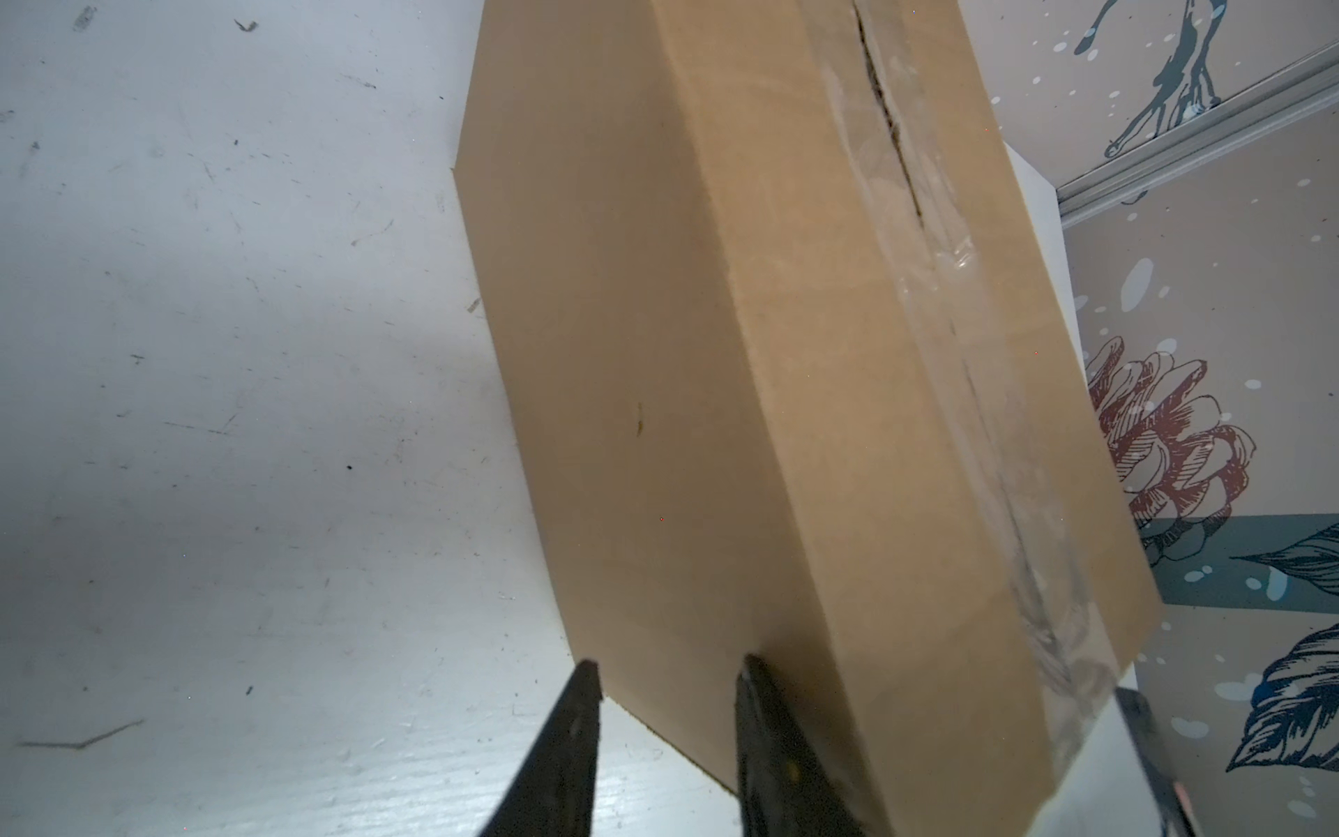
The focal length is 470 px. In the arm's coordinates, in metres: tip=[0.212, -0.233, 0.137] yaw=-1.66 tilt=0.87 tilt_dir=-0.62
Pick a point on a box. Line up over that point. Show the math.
Box: pixel (820, 478)
Spot straight below the gripper: (508, 605)
Offset right in the picture ~ 0.016 m
Offset up in the picture ~ 0.036 m
Picture right, in the arm's axes = (cos(yaw), sin(yaw)) = (cos(-1.66), sin(-1.66)) = (-0.089, -0.996)
Picture up, in the arm's axes = (-sin(yaw), cos(yaw)) = (0.996, -0.089)
Move = offset right * picture right + offset up * picture up = 0.016 * (-0.089, -0.996) + 0.036 * (0.996, -0.089) = (0.034, -0.019) m
Goal = tip + move = (0.212, -0.233) + (0.034, -0.019) = (0.246, -0.252) m
Distance to move = sqrt(0.034**2 + (-0.019)**2) = 0.039 m
Already lined up (within 0.02 m)? 0.039 >= 0.02, so no
